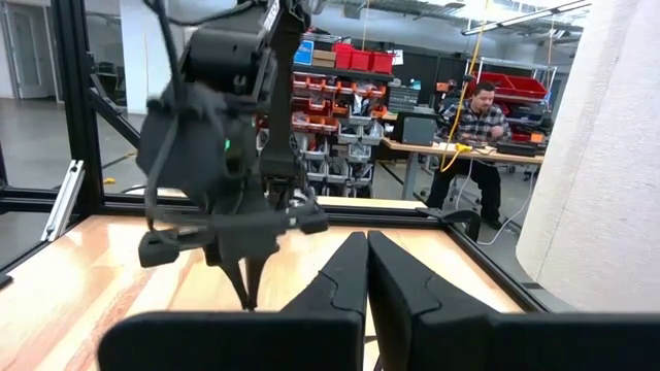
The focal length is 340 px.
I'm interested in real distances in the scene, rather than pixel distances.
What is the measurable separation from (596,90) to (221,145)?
0.784ft

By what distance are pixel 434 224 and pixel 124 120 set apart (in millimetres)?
635

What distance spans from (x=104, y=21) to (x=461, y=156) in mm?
4532

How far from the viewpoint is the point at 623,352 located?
3.4cm

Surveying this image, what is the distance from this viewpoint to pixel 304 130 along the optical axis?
2.188 meters

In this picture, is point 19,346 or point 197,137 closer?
point 197,137

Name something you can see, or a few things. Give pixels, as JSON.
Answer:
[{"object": "person", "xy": [476, 119]}]

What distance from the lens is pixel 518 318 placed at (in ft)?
0.117

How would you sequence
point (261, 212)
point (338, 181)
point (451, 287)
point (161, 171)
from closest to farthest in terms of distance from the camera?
point (451, 287)
point (161, 171)
point (261, 212)
point (338, 181)

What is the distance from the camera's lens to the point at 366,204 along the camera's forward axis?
0.801m

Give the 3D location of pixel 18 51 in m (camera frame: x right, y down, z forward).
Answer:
(-3.919, -1.711, 4.149)

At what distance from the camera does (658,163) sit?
162 millimetres

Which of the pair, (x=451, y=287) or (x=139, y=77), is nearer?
(x=451, y=287)

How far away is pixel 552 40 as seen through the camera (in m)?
4.038

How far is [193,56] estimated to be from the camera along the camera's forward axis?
0.900ft

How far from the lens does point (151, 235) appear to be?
0.320 meters

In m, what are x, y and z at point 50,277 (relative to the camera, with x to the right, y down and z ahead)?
(-0.370, 0.119, 0.435)

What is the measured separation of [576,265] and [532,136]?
292.2 centimetres
